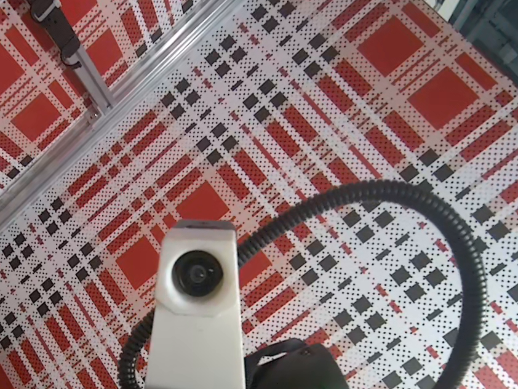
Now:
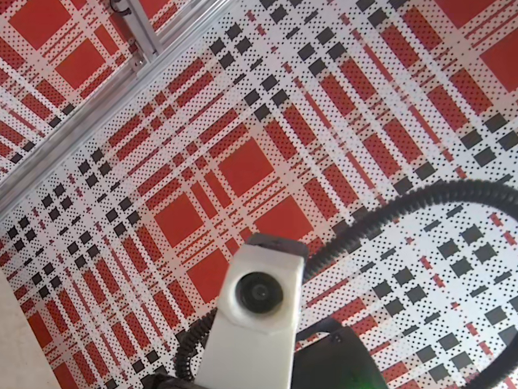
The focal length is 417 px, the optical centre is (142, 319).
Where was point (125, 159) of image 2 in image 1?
[85, 206]
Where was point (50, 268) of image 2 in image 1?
[11, 318]
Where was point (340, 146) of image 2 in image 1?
[289, 184]
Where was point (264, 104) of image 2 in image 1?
[215, 149]
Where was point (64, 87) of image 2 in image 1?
[21, 139]
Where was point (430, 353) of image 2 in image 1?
[395, 379]
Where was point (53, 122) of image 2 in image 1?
[12, 173]
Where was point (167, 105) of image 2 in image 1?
[124, 154]
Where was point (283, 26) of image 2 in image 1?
[228, 79]
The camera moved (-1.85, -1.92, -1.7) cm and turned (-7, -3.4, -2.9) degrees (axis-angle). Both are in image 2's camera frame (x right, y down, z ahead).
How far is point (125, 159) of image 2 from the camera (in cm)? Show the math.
In image 1: (85, 206)
Lens distortion: small, but non-square pixels can throw off triangulation
Depth ≈ 78.6 cm
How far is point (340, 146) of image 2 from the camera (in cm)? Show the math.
In image 1: (289, 184)
Lens distortion: small, but non-square pixels can throw off triangulation
Depth ≈ 66.3 cm
